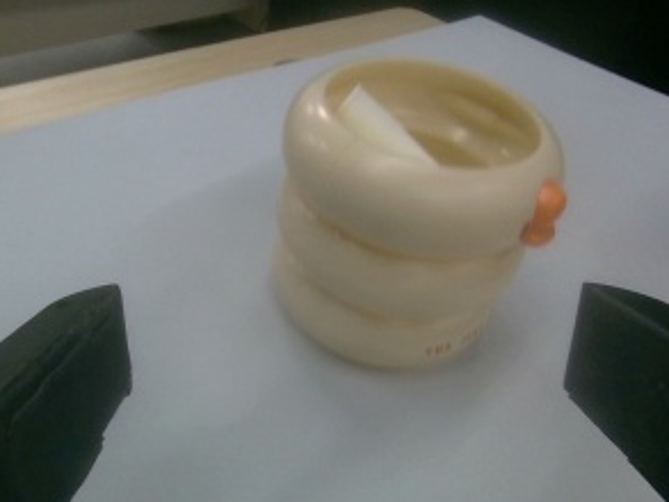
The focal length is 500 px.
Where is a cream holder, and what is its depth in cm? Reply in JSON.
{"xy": [407, 227], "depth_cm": 15.4}
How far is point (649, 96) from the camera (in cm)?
44.2
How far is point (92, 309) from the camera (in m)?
0.083
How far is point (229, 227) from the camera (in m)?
0.266
